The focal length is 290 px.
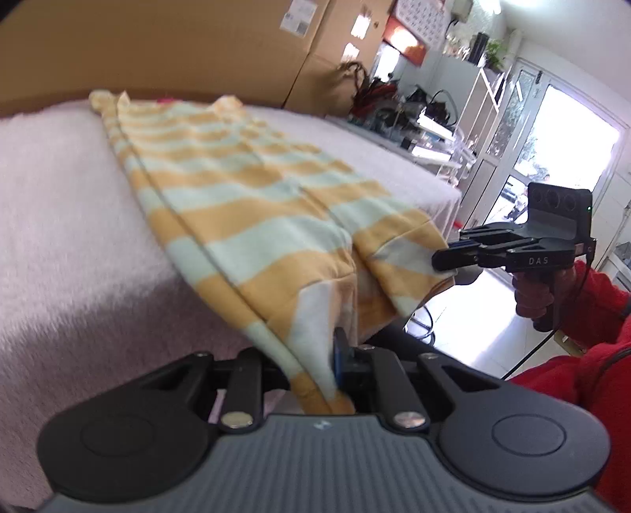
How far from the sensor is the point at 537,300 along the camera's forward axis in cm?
26.0

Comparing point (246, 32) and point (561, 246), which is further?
point (246, 32)

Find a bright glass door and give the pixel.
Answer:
(552, 158)

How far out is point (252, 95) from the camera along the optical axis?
0.536m

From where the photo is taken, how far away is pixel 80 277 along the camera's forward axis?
3.47 inches

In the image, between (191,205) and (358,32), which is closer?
(191,205)

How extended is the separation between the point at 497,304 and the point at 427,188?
1.794 m

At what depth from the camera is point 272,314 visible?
10.4 centimetres

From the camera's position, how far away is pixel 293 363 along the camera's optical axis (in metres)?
0.095

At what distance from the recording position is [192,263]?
11.6 centimetres

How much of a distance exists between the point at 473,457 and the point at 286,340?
0.072 m

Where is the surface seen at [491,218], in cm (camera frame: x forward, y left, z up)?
(211.4, -136.3, 34.7)

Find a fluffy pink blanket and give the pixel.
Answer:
(59, 197)

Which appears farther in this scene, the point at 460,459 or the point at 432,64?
the point at 432,64

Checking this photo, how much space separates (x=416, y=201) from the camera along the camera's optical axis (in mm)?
327

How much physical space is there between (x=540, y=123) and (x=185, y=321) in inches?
101.01

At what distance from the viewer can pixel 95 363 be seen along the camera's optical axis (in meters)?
0.089

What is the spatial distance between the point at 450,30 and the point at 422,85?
347mm

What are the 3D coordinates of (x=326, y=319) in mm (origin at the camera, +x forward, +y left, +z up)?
(112, -1, -23)
